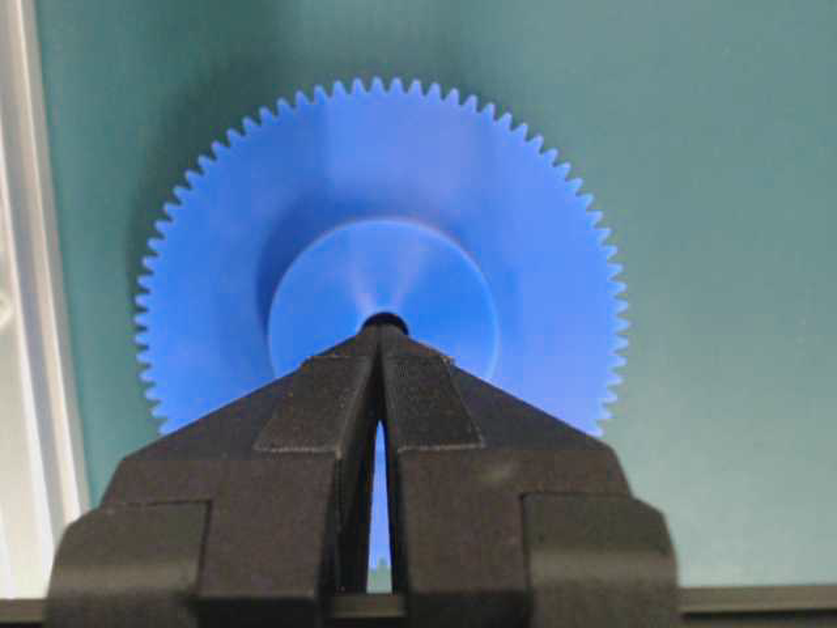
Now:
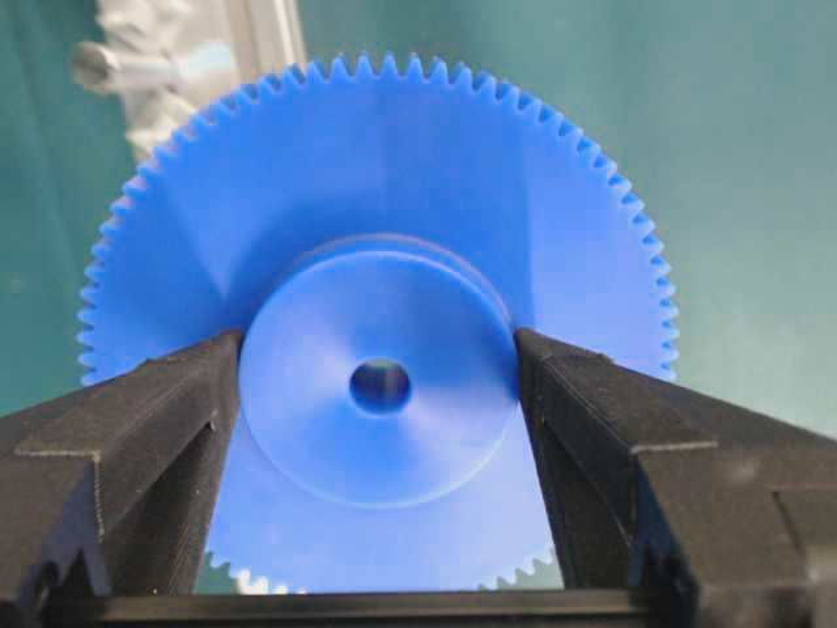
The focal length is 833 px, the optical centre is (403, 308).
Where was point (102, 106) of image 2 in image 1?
out of view
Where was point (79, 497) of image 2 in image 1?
on the gripper
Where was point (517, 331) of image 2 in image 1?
moved
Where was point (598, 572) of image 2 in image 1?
on the gripper
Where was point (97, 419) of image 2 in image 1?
on the gripper
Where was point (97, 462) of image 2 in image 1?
on the gripper
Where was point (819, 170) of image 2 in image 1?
[711, 18]
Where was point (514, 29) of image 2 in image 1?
out of view
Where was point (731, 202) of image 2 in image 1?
[593, 51]
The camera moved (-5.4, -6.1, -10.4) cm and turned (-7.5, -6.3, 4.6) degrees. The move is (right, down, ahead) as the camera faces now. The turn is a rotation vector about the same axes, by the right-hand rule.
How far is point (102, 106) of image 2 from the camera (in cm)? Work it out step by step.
Match in image 1: out of view, so can't triangulate
Depth by eye ~ 31.3 cm
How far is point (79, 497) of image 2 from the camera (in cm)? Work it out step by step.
Match in image 1: it moves with the camera, so can't triangulate
Depth by eye ~ 9.4 cm
